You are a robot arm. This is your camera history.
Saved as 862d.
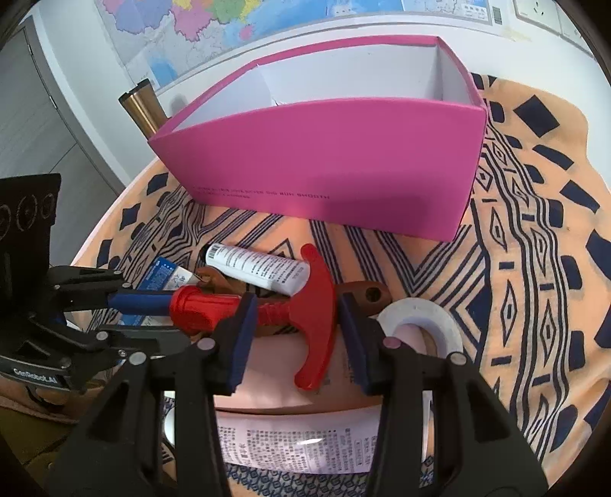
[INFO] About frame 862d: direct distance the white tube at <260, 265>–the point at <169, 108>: 66.0 cm
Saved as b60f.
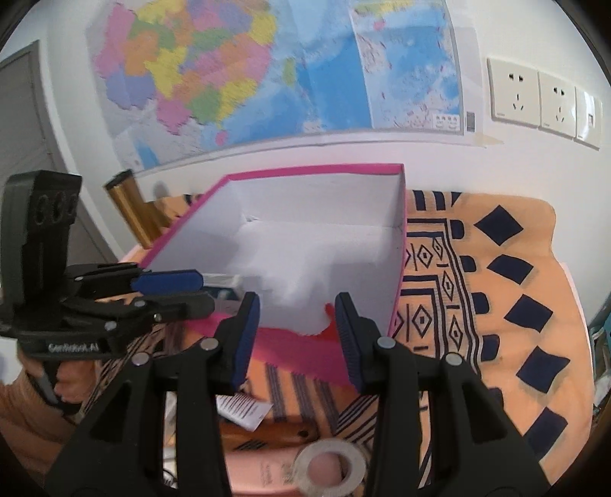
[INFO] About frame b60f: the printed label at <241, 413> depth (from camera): 17.3 cm
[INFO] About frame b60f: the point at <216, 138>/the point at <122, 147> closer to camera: the point at <216, 138>
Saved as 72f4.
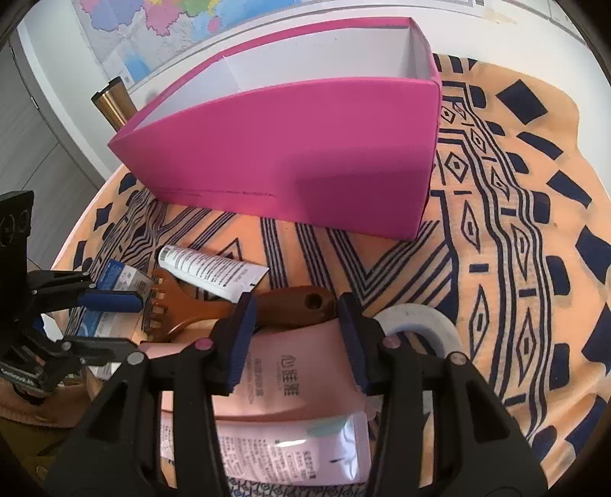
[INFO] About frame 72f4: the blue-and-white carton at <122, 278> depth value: 16.4 cm
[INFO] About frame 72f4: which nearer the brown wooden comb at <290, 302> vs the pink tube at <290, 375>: the pink tube
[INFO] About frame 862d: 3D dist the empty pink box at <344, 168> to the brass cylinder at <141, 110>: 48.6 cm
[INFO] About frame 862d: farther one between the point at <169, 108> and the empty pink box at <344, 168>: the point at <169, 108>
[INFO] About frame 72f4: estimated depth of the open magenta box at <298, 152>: 11.2 cm
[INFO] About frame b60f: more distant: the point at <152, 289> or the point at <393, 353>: the point at <152, 289>
